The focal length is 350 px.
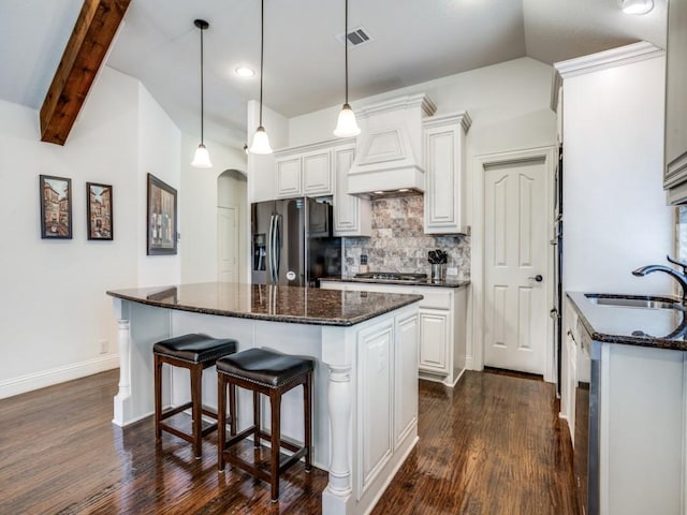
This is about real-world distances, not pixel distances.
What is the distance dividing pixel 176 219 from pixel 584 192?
4711mm

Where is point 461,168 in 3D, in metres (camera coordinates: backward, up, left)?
(-3.46, 0.87, -1.16)

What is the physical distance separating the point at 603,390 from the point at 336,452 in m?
1.06

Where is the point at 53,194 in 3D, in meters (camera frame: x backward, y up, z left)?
(-3.18, 0.57, 2.63)

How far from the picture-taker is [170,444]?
2.19 m

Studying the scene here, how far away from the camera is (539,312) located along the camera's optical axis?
344 cm

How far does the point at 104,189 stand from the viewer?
3.54m

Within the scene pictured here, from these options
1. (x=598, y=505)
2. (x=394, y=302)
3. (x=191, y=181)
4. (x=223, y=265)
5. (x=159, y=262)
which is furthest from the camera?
(x=223, y=265)

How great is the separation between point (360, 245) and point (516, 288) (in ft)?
5.91

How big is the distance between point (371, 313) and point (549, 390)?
8.03 feet

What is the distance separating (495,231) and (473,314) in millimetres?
900

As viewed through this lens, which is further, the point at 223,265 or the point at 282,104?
the point at 223,265

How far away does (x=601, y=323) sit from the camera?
1.36m

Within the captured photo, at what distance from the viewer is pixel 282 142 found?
16.0ft

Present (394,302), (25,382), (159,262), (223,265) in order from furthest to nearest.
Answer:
(223,265), (159,262), (25,382), (394,302)

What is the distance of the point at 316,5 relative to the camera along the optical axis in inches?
106

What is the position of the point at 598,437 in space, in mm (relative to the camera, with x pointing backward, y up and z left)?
(-1244, -637, -903)

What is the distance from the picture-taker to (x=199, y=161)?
3.00 metres

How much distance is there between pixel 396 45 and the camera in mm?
3246

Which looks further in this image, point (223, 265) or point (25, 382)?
point (223, 265)

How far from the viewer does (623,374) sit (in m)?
1.21

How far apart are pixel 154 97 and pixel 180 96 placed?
0.32 m

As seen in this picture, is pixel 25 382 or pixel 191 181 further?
pixel 191 181
